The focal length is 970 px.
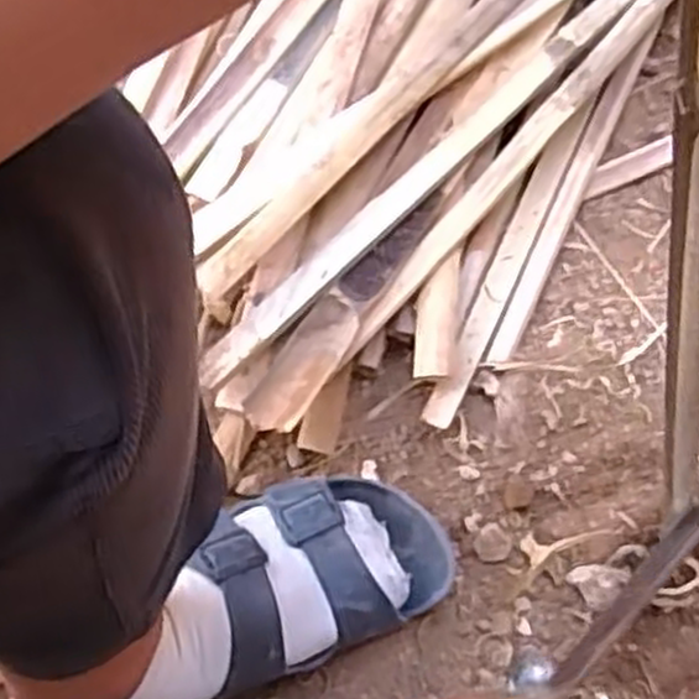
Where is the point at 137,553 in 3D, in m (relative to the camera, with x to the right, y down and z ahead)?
(-0.080, 0.079, 0.384)

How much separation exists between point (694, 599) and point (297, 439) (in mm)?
284

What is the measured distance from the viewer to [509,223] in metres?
0.694

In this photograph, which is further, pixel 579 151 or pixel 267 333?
pixel 579 151

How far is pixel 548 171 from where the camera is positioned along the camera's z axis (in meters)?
0.703

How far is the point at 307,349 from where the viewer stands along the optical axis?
62.5 cm

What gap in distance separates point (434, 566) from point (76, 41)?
1.529 ft

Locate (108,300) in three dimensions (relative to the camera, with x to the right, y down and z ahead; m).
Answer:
(-0.064, -0.013, 0.272)

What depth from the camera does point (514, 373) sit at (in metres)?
0.666

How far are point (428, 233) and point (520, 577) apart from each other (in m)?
0.239

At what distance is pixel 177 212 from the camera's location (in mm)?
330

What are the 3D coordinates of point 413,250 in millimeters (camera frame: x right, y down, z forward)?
(44, -66, 657)

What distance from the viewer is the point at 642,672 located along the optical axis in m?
0.595

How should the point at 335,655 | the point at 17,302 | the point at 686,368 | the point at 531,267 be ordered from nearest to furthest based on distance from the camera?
1. the point at 17,302
2. the point at 686,368
3. the point at 335,655
4. the point at 531,267

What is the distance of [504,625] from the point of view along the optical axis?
61.4cm

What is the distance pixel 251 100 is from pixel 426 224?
14.8cm

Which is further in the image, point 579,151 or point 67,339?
point 579,151

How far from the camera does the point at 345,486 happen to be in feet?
2.102

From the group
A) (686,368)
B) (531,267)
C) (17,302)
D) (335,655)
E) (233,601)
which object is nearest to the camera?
(17,302)

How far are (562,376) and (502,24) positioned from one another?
0.258 m

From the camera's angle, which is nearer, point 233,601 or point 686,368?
point 686,368

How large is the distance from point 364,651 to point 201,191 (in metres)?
0.318

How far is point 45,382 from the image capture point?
271 mm
